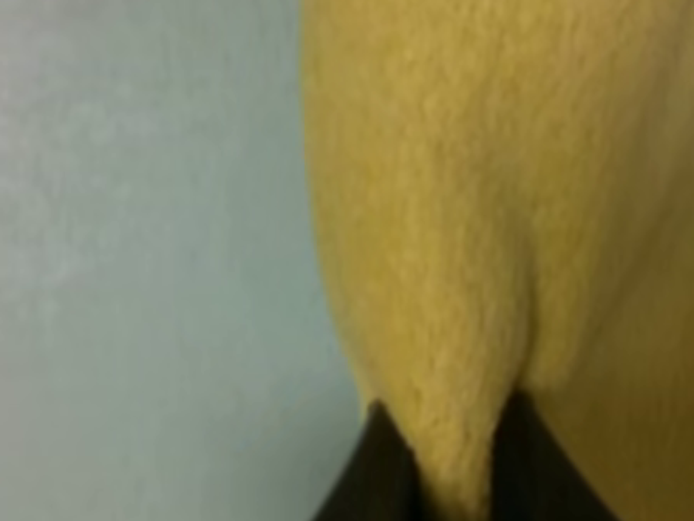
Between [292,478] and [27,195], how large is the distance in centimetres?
9.2

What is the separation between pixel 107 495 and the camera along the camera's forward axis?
0.230m

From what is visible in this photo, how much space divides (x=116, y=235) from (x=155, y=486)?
0.198 feet

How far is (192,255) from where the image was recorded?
0.227m

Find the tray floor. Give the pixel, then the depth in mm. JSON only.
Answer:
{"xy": [96, 249], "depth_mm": 226}

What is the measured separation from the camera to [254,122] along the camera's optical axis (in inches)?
8.86

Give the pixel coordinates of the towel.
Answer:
(527, 170)

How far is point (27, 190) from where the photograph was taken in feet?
0.736

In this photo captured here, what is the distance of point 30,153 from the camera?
0.734 feet

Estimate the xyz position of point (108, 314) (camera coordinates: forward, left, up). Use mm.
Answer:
(227, 56, -13)

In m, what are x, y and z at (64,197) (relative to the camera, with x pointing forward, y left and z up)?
(0.225, 0.066, 0.015)

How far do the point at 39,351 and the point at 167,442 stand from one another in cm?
3.7

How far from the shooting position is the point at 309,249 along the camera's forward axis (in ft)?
0.747

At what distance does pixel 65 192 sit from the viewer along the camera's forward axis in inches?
8.85

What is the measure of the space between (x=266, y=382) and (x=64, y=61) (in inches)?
3.51

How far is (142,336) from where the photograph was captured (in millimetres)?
228
